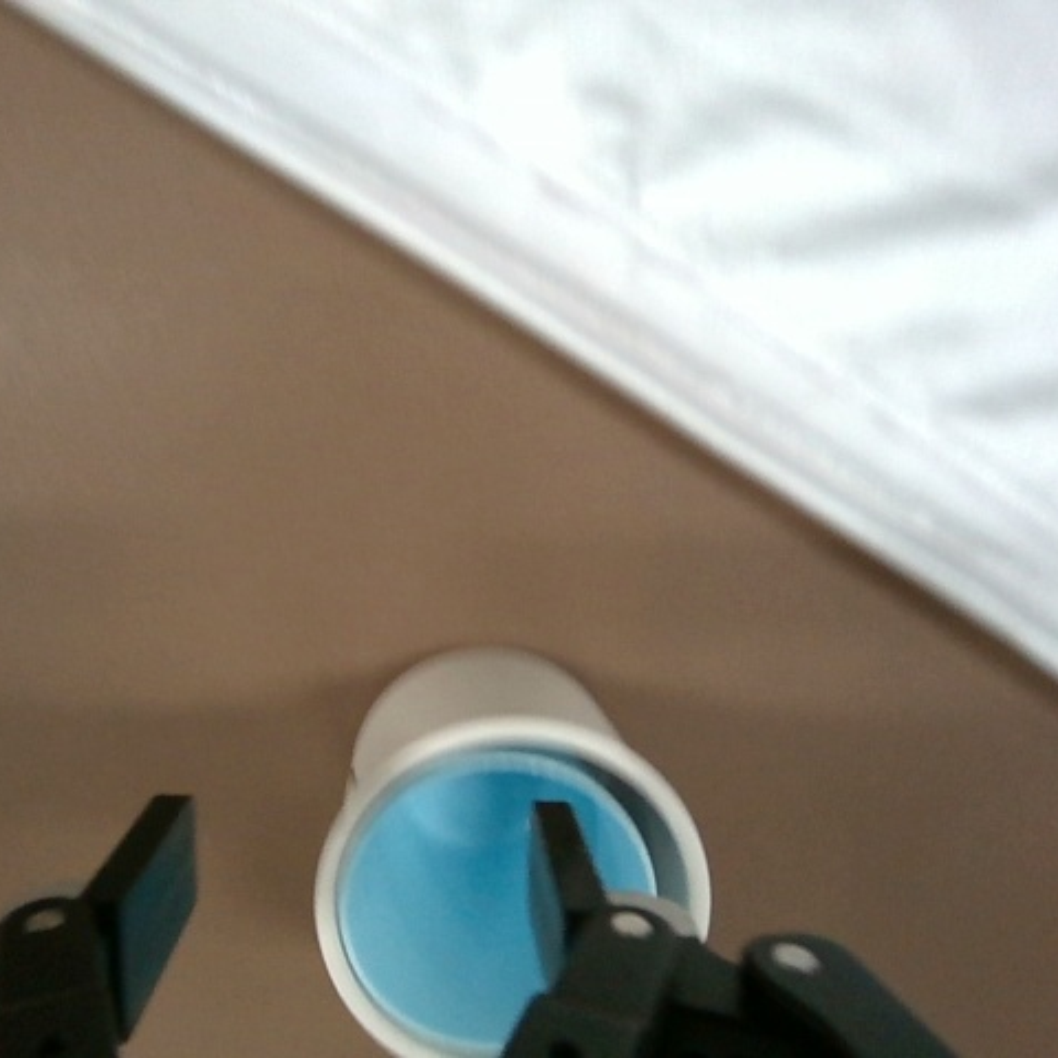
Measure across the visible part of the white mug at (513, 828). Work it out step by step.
Real size ≈ 8.9 cm
Endpoints: (319, 937), (640, 758)
Apparent size = √((640 - 319)² + (937 - 758)²) = 368 px
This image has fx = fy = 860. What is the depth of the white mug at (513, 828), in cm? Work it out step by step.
Distance from the camera = focal length · real size / apparent size = 860 · 8.9 / 368 = 20.8 cm
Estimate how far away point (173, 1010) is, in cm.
30.0
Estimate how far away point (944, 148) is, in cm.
25.9
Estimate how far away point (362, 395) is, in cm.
27.2
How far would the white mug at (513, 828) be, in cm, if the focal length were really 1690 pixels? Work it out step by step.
Distance from the camera = focal length · real size / apparent size = 1690 · 8.9 / 368 = 40.9 cm
